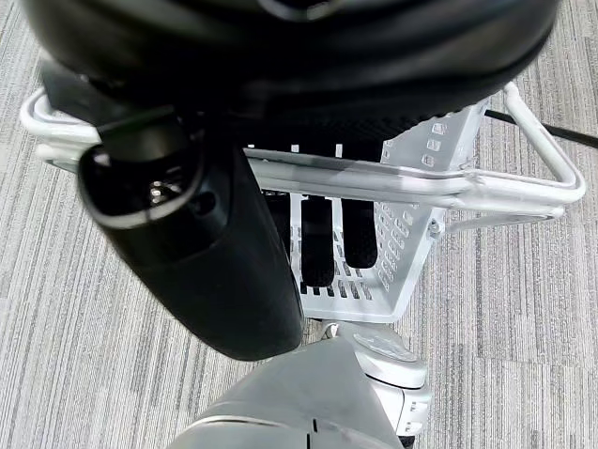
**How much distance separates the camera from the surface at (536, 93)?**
0.708 metres

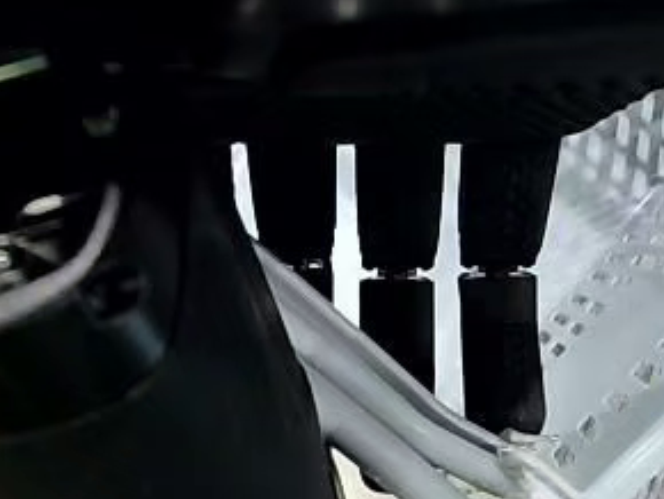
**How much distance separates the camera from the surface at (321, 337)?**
0.104 metres

